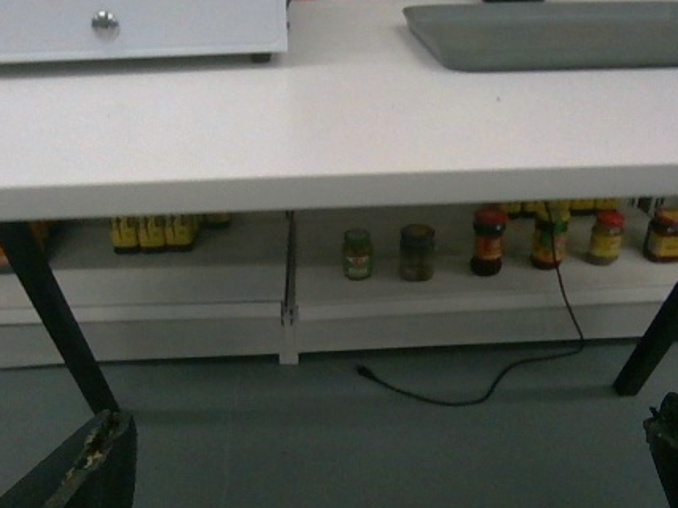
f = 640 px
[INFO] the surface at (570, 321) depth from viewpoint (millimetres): 1347
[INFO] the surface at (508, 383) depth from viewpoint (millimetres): 1314
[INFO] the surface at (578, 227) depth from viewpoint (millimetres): 1543
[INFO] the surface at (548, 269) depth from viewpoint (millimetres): 1375
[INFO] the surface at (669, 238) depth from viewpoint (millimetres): 1360
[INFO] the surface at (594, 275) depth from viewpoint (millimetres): 1358
